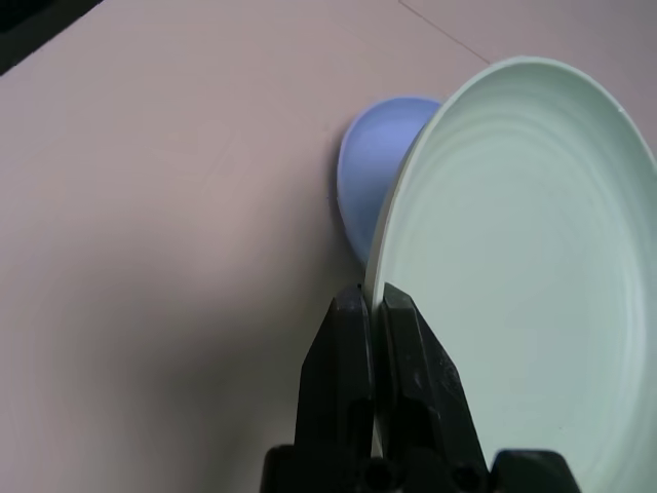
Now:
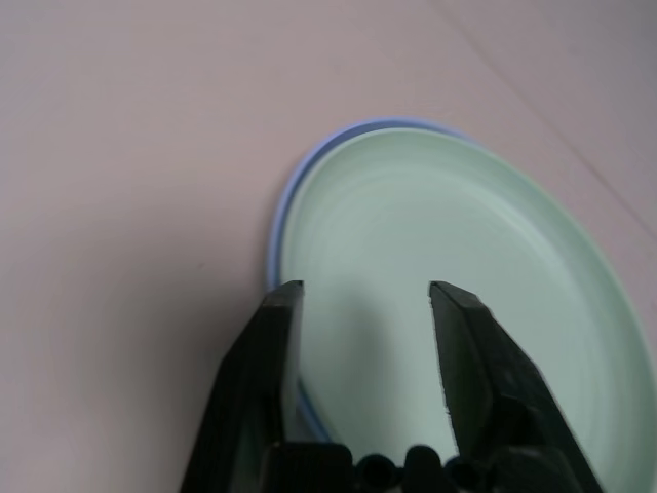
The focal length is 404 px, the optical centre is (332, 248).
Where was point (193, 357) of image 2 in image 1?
[314, 286]
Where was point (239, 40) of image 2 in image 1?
[253, 48]
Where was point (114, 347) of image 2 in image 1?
[267, 290]
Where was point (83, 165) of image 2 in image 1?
[196, 176]
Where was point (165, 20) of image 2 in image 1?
[197, 45]
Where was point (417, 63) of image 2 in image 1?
[382, 29]
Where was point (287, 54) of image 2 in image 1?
[290, 50]
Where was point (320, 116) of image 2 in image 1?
[330, 96]
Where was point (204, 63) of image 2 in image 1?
[237, 74]
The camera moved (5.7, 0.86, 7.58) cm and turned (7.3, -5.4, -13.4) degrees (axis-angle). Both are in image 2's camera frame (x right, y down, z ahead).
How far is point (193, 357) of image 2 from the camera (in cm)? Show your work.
Match in image 1: (314, 286)
Lens distortion: small
Corrected for the turn = (314, 286) rotated by (-7.3, 5.4, 13.4) degrees = (337, 337)
Disparity in x = 337 − 193 = 144 px
Pixels from centre = 337 − 332 = 5 px
Depth = (focal length × move right − pixels from centre × move ahead) / disparity = (404 × 5.7 − 5 × 7.58) / 144 = (2302.8 − 37.9) / 144 = 2264.9 / 144 = 15.7 cm
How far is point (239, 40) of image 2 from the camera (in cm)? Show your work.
Match in image 1: (253, 48)
Lens distortion: small
Corrected for the turn = (253, 48) rotated by (-7.3, 5.4, 13.4) degrees = (334, 102)
Disparity in x = 334 − 239 = 95 px
Pixels from centre = 334 − 332 = 2 px
Depth = (focal length × move right − pixels from centre × move ahead) / disparity = (404 × 5.7 − 2 × 7.58) / 95 = (2302.8 − 15.16) / 95 = 2287.64 / 95 = 24.1 cm
